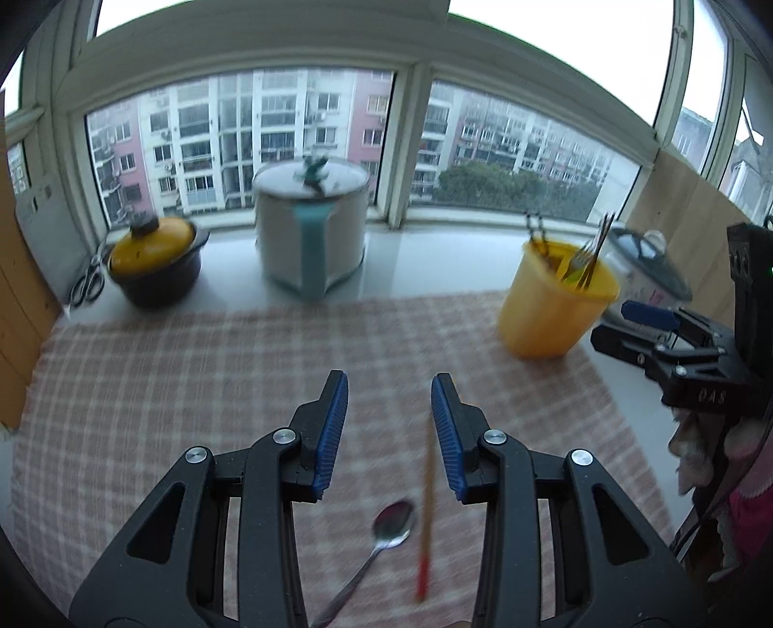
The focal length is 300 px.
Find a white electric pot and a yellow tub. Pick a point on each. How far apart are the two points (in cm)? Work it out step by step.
White electric pot: at (309, 227), depth ≈ 32.1 cm
Yellow tub: at (546, 315), depth ≈ 32.5 cm
Difference in the image plane ≈ 29.6 cm
Depth difference = 32.5 - 32.1 = 0.4 cm
Total distance = sqrt(difference in the image plane^2 + depth difference^2) = sqrt(29.6^2 + 0.4^2) = 29.6 cm
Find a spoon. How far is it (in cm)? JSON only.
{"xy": [393, 524], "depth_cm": 21.8}
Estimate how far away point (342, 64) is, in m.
0.367
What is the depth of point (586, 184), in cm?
70.0
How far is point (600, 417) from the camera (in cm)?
32.4
